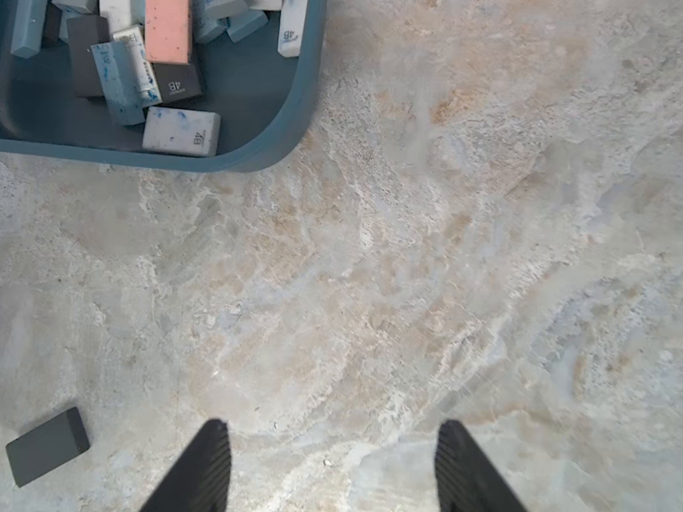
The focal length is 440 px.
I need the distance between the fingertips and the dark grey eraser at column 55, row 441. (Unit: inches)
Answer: 9.5 inches.
